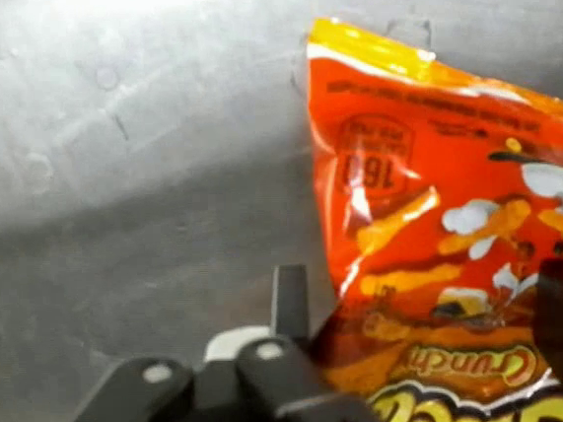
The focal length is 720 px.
**Distance, the point at x=48, y=85 to the point at x=39, y=321 (centimeters)? Just the number.**
6.4

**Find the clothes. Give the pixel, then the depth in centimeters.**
Not found.

**Estimate depth: the orange packet at x=494, y=245. Answer in centimeters. Just the number.**
15.5

